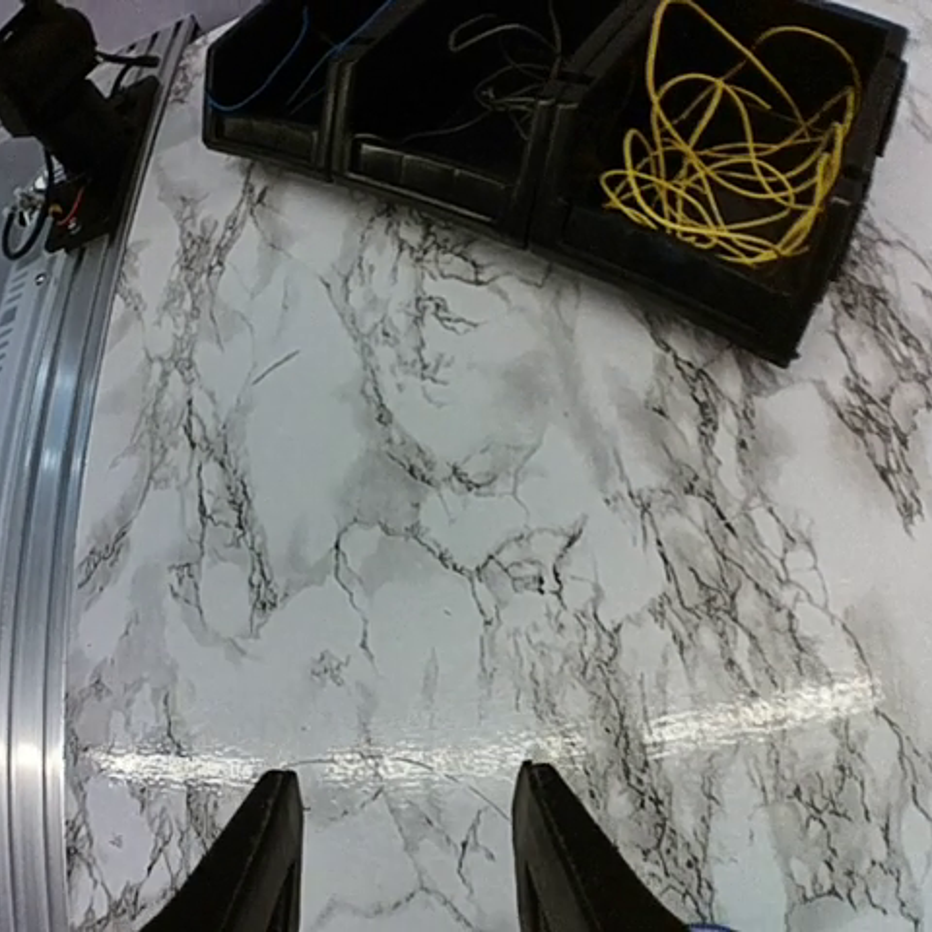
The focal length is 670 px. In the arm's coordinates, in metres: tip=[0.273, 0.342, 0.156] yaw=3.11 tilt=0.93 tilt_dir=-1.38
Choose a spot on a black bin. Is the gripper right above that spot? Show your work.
Black bin: pixel (758, 305)
Where the gripper would land: (521, 771)
Offset right in the picture ≈ 0.106 m
Offset up in the picture ≈ 0.149 m
Picture right, in the arm's axes = (cos(yaw), sin(yaw)) = (cos(3.11), sin(3.11)) = (-1.000, 0.032)
Picture up, in the arm's axes = (-sin(yaw), cos(yaw)) = (-0.032, -1.000)
Move = offset right · picture right + offset up · picture up = 0.106 · (-1.000, 0.032) + 0.149 · (-0.032, -1.000) = (-0.111, -0.146) m
Goal = tip + move = (0.273, 0.342) + (-0.111, -0.146) = (0.162, 0.196) m
Length of the move = √((-0.111)² + (-0.146)²) = 0.183 m
Lined up (within 0.02 m)? 0.183 ≥ 0.02, so no
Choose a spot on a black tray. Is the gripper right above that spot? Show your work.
Black tray: pixel (278, 82)
Where the gripper would land: (521, 771)
Offset right in the picture ≈ -0.111 m
Offset up in the picture ≈ 0.390 m
Picture right, in the arm's axes = (cos(yaw), sin(yaw)) = (cos(3.11), sin(3.11)) = (-1.000, 0.032)
Picture up, in the arm's axes = (-sin(yaw), cos(yaw)) = (-0.032, -1.000)
Move = offset right · picture right + offset up · picture up = -0.111 · (-1.000, 0.032) + 0.390 · (-0.032, -1.000) = (0.099, -0.394) m
Goal = tip + move = (0.273, 0.342) + (0.099, -0.394) = (0.372, -0.052) m
Length of the move = √(0.099² + (-0.394)²) = 0.406 m
Lined up (within 0.02 m)? 0.406 ≥ 0.02, so no
